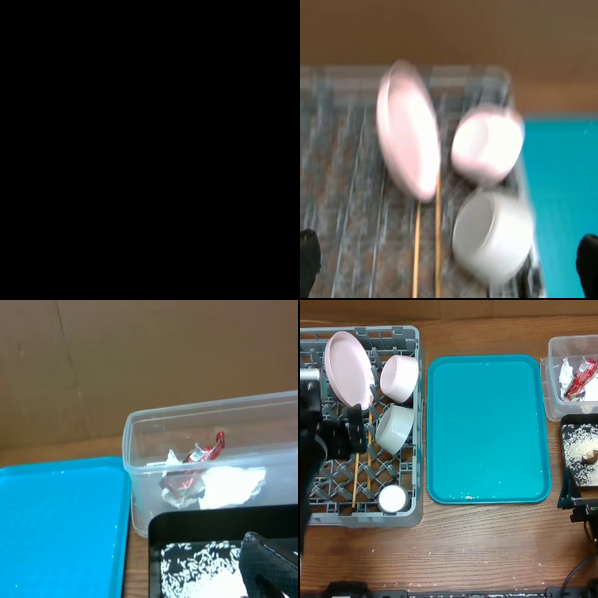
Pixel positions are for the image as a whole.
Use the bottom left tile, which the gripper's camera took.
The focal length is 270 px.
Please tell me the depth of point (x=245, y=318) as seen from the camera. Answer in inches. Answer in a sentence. It's roughly 20.5 inches from the lens.
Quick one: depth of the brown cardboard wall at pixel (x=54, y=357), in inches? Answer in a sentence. It's 21.5 inches away.
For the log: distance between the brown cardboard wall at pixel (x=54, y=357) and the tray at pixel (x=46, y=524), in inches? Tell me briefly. Best guess: 13.9 inches.
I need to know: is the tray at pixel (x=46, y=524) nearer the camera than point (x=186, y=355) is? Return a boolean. True
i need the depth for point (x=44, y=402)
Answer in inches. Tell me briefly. Looks like 23.3 inches.
